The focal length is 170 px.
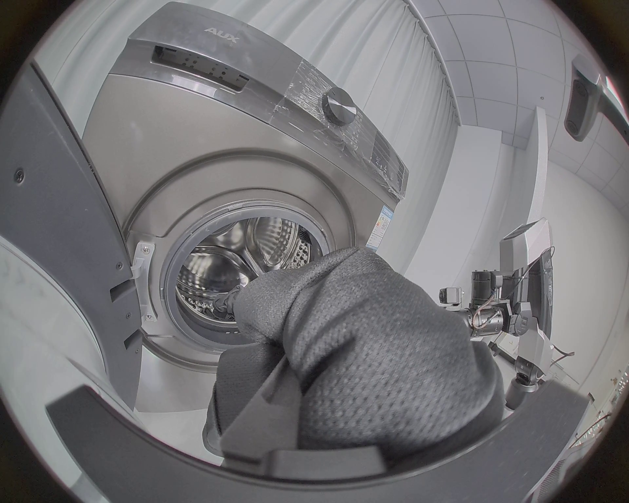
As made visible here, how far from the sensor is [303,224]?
27.6cm

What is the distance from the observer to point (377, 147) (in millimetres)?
287

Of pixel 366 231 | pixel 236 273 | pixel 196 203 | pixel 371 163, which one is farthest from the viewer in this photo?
pixel 236 273

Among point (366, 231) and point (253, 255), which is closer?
point (366, 231)

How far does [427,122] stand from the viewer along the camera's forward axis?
1.248 metres

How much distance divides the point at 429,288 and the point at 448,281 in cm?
28.7

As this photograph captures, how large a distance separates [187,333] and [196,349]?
0.053 metres

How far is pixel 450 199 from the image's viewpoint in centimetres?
198.5

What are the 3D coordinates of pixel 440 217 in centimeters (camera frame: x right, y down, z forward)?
(180.3, -47.9, 208.0)

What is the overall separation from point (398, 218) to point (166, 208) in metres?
1.720

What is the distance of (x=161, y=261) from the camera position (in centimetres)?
17.3

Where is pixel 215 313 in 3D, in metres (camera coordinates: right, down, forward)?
(-0.241, 0.153, 0.363)

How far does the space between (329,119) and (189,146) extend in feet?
0.607

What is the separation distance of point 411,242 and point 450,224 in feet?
2.350

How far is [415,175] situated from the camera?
57.10 inches

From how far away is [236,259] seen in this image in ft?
1.733

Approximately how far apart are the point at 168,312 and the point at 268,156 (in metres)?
0.271

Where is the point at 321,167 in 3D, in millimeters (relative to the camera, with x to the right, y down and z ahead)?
(11, -128, 244)

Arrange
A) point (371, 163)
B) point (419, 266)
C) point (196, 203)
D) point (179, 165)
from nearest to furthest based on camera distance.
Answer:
point (179, 165) < point (196, 203) < point (371, 163) < point (419, 266)

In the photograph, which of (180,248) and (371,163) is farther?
(371,163)

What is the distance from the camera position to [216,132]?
0.149 metres

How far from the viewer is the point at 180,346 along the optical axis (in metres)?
0.232

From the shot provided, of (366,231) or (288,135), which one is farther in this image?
(366,231)
